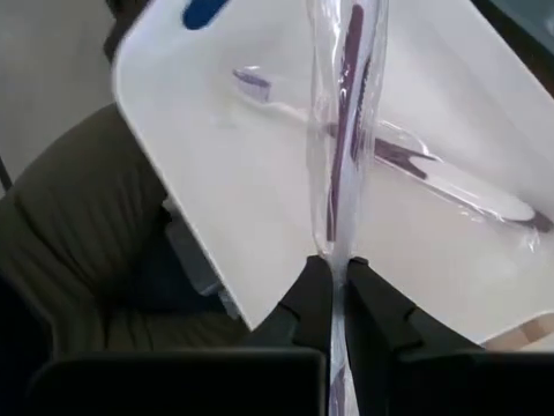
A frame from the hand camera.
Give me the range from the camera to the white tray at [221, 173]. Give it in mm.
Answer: around 233 mm
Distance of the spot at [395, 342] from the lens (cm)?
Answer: around 6.0 cm
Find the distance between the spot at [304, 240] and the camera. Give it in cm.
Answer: around 22.4 cm
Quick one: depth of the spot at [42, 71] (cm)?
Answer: around 139.3 cm
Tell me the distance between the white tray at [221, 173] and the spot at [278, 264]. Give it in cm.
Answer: around 6.5 cm
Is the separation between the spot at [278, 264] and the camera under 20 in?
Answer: yes
